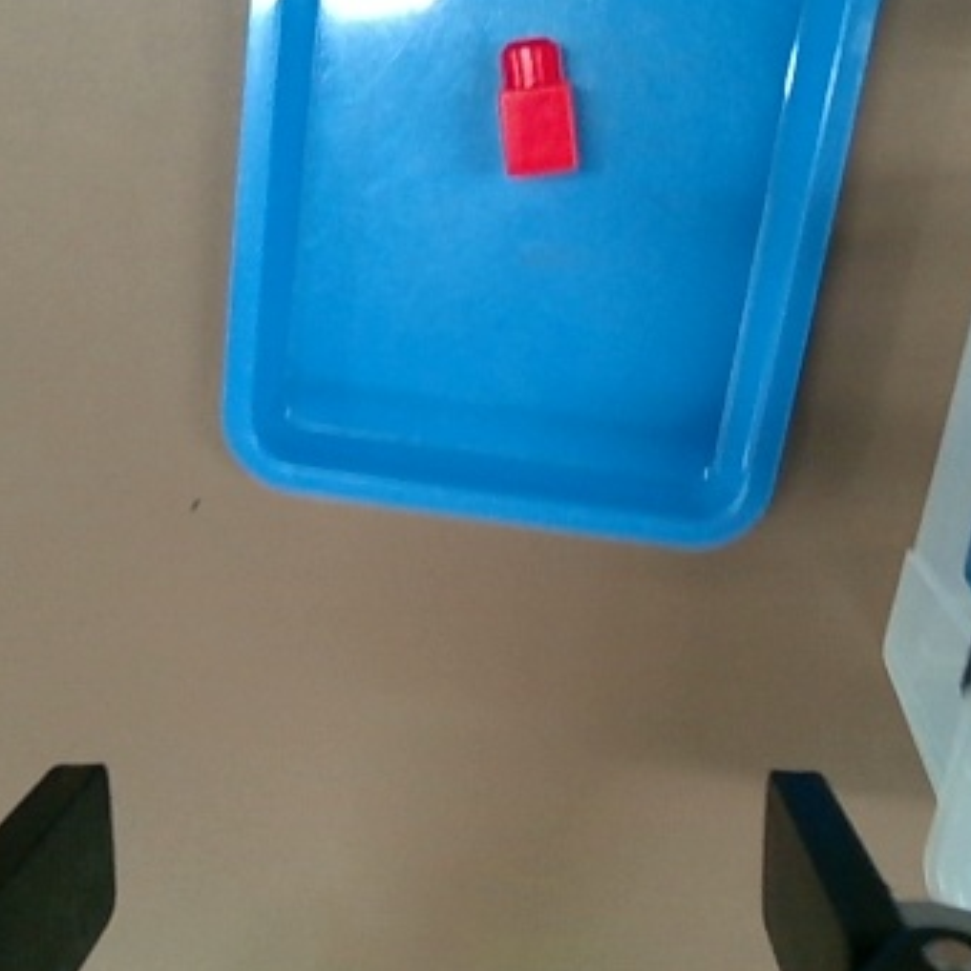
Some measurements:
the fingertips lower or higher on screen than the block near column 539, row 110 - Lower.
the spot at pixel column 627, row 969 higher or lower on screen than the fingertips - Lower.
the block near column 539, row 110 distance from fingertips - 374 mm.
